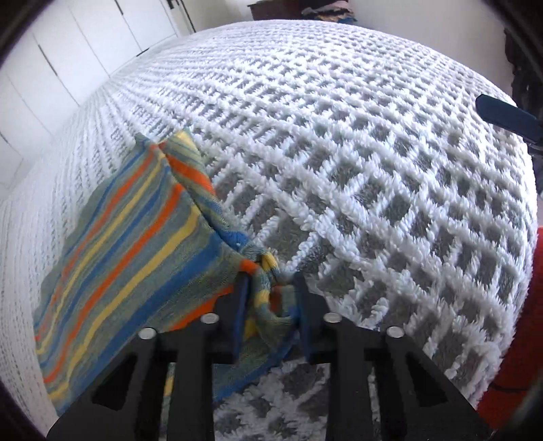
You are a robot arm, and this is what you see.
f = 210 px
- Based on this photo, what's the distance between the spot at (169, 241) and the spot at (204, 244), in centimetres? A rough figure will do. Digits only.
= 3
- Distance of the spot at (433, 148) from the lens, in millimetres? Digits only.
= 118
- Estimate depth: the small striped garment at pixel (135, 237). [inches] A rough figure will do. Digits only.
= 6
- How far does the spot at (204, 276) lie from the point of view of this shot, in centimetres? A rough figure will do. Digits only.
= 12
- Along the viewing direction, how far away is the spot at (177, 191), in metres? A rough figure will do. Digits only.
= 0.16
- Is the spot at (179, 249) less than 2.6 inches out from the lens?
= nope
